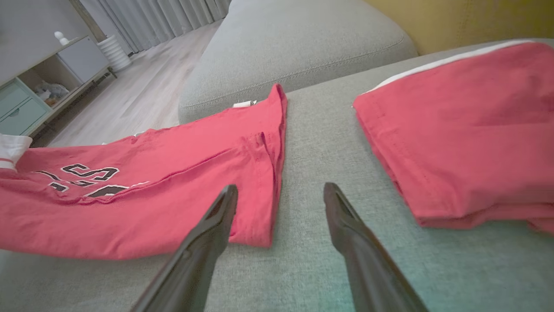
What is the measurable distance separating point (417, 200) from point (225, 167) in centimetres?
14.8

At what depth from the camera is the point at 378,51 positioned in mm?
406

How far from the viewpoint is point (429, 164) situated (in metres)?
0.126

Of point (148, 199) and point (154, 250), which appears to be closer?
point (154, 250)

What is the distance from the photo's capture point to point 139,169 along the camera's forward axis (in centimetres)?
25.5

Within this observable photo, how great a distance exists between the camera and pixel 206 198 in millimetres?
180

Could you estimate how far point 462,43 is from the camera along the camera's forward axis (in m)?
0.365

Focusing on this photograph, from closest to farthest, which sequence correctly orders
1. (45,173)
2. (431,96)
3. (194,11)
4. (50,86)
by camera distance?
(431,96) → (45,173) → (50,86) → (194,11)

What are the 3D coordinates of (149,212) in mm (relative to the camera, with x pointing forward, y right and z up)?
(182, -110, -34)

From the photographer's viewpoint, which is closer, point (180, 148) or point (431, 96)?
point (431, 96)

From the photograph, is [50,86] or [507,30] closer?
[507,30]

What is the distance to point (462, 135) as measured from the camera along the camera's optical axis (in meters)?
0.122

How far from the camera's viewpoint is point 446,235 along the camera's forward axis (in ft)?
0.404

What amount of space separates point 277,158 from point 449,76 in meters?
0.150

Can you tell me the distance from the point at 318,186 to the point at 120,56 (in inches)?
136.84

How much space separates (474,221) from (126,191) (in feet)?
0.913

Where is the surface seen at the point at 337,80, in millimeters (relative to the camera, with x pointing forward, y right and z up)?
(307, 87, 134)

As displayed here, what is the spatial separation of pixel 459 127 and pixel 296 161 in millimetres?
117

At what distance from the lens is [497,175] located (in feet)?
0.334

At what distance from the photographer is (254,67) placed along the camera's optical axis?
1.519 feet

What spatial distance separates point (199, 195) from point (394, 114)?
0.169 m

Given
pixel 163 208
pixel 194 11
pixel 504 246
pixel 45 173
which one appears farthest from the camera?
pixel 194 11

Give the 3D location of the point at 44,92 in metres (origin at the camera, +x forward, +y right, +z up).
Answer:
(1.833, -2.126, 0.732)
